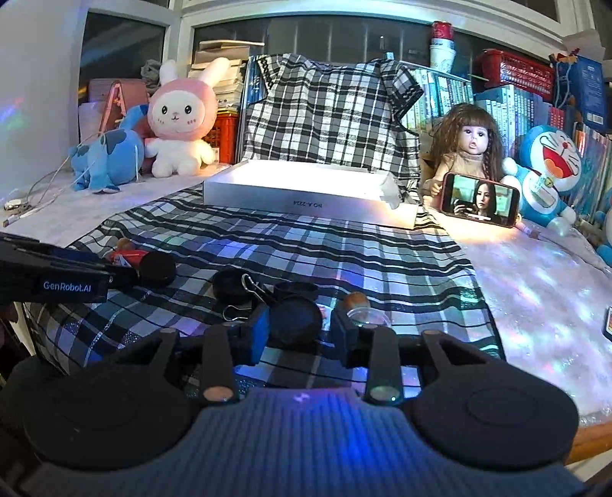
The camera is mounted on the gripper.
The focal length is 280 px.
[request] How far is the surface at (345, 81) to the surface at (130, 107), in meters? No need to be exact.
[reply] 0.52 m
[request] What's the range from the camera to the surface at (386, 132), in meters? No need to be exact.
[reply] 0.57 m
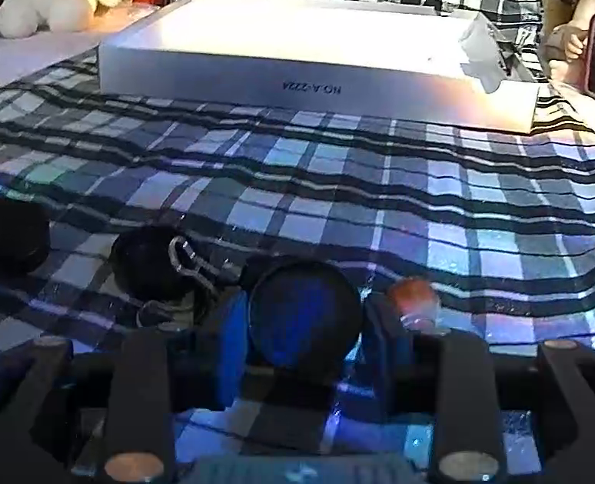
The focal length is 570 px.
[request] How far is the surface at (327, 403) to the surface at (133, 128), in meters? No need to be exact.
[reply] 0.23 m
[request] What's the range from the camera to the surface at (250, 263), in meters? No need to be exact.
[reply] 0.22 m
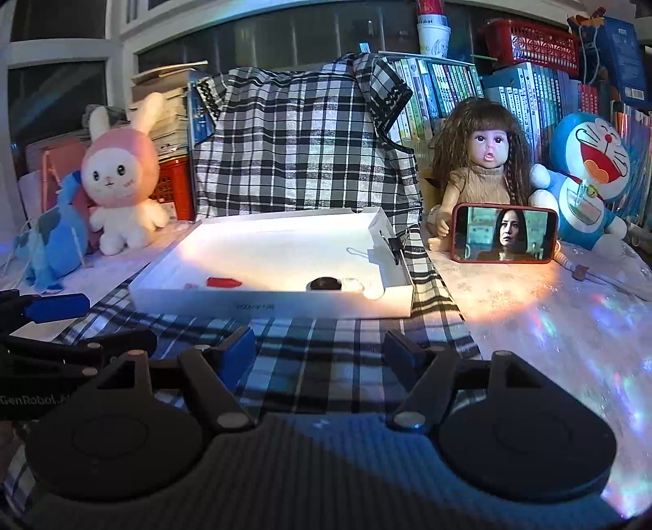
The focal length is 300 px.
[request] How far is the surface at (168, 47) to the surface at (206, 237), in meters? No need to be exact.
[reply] 0.75 m
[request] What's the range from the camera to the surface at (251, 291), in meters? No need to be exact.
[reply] 0.28 m
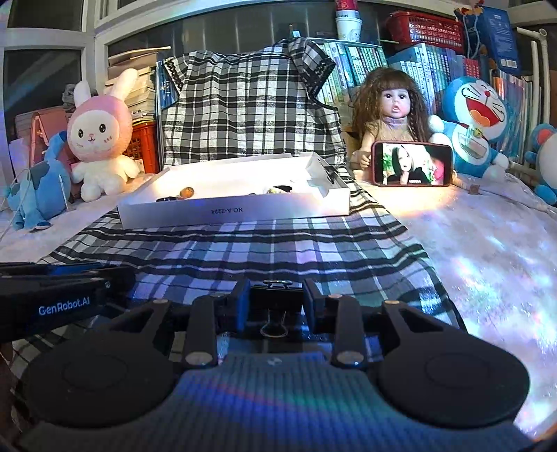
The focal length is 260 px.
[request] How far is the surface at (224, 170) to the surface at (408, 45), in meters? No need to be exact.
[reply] 0.57 m
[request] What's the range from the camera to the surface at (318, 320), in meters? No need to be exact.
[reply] 0.10 m
